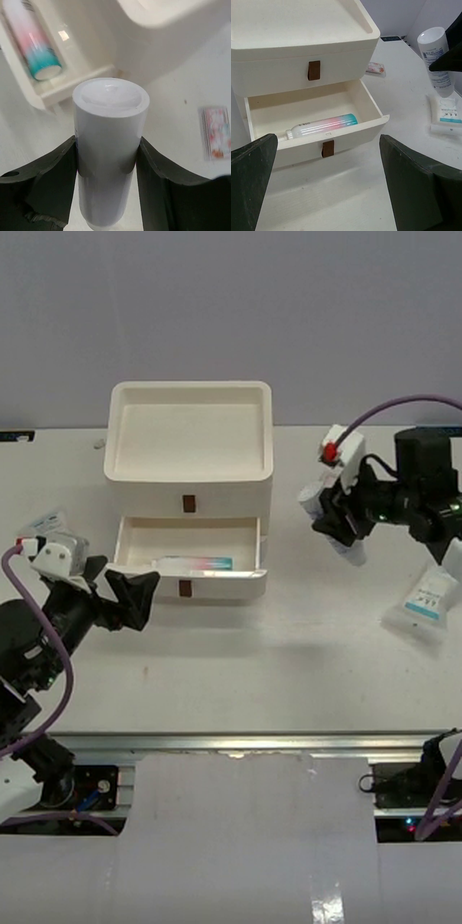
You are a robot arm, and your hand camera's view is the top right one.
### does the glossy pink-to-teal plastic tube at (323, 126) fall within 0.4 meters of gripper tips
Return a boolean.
true

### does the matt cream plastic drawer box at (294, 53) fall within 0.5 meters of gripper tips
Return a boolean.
true

